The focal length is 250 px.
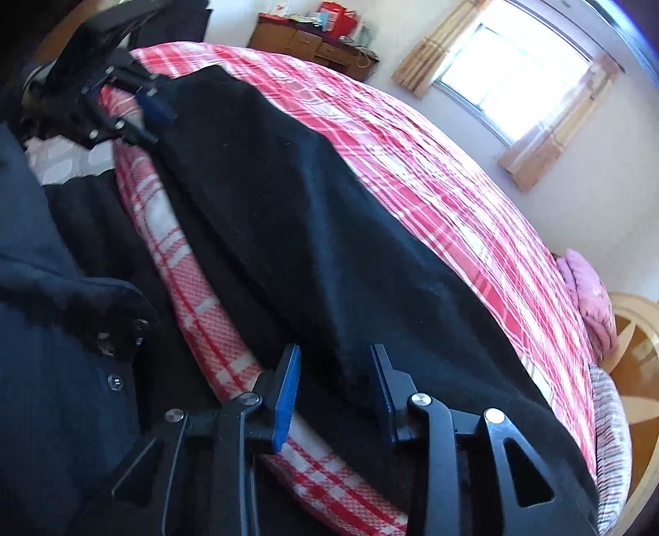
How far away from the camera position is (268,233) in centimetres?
15.3

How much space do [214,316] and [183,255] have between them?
0.046 m

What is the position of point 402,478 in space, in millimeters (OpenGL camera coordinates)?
(35, -98, -95)

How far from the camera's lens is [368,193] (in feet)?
0.702

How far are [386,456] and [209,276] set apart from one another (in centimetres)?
13.8

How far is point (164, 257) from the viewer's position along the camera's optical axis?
13.7cm

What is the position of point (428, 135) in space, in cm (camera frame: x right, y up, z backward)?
(34.4, 52.7, -74.6)

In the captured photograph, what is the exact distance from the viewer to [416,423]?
0.067 m

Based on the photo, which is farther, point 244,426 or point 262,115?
point 262,115

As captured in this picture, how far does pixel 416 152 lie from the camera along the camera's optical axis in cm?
47.5

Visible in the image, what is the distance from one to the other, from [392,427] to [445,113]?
8.430ft

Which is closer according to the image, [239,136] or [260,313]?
[260,313]

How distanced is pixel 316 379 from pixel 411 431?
0.216 feet

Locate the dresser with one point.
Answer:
[312,46]

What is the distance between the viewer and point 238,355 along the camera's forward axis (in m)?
0.123

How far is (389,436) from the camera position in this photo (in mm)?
64

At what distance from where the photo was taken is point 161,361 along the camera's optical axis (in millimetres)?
115

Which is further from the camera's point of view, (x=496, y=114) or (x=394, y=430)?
(x=496, y=114)
